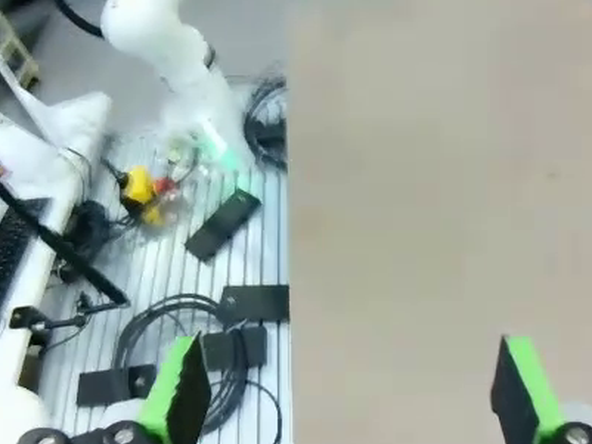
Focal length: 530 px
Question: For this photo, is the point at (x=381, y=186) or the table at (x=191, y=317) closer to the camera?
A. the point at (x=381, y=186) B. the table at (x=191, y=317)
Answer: A

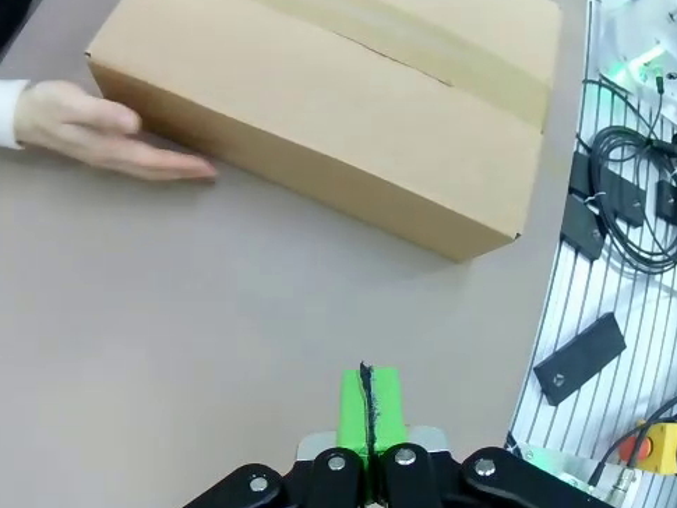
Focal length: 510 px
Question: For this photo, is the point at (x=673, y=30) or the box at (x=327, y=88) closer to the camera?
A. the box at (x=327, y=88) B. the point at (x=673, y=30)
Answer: A

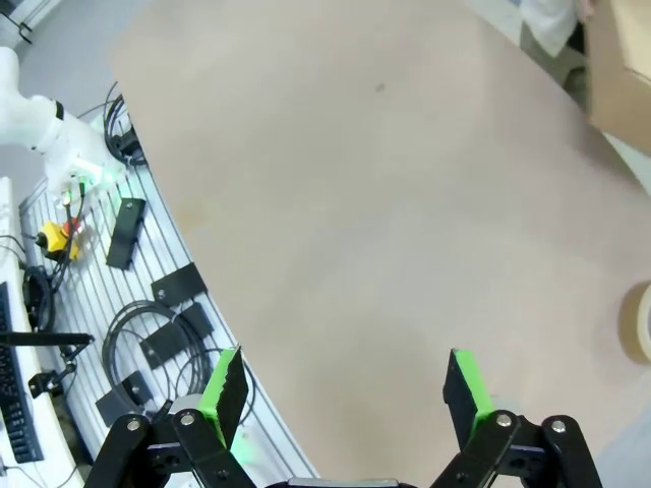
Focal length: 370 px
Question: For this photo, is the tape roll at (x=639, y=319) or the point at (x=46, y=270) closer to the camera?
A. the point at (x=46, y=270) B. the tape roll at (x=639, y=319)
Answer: B

